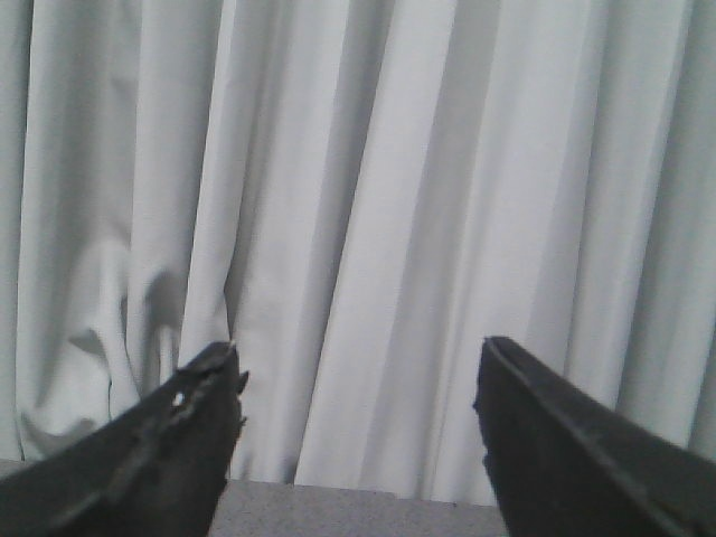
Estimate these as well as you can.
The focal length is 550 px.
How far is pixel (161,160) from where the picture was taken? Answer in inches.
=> Looks like 24.9 inches.
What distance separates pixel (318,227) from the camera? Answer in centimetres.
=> The depth is 64.8 centimetres.
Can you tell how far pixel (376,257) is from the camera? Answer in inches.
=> Around 26.0 inches.
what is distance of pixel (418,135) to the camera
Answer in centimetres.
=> It's roughly 63.9 centimetres from the lens.
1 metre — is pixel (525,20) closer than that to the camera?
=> Yes.
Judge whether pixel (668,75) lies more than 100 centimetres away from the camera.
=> No.
